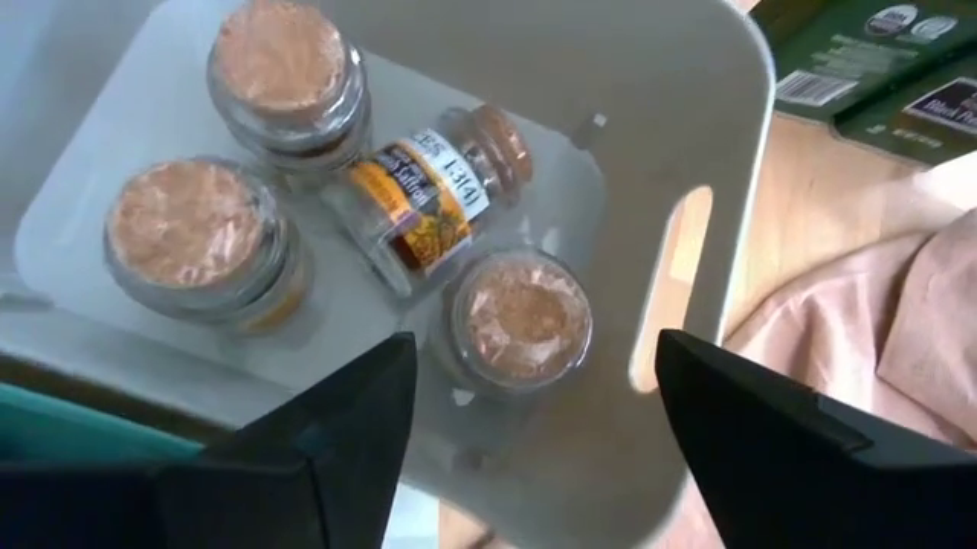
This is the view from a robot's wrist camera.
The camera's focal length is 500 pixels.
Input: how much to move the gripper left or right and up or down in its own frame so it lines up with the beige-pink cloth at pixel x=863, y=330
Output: Right by 5.6 inches, then down by 1.5 inches.
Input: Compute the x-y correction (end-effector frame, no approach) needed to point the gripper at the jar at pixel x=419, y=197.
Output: Left by 1.2 inches, then up by 1.1 inches.
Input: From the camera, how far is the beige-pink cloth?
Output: Approx. 7.9 inches.
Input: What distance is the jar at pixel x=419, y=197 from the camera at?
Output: Approx. 5.5 inches.
